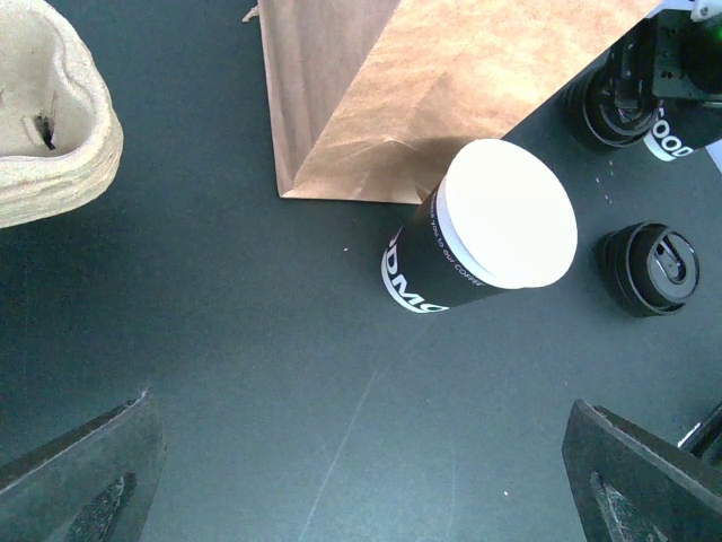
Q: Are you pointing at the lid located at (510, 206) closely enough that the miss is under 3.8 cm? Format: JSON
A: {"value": false}
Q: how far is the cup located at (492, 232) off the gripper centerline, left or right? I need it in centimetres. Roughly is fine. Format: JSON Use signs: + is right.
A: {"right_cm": 7}
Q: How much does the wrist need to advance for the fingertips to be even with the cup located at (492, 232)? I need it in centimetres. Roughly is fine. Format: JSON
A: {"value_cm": 15}
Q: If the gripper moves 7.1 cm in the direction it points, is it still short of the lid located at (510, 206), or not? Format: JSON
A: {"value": true}
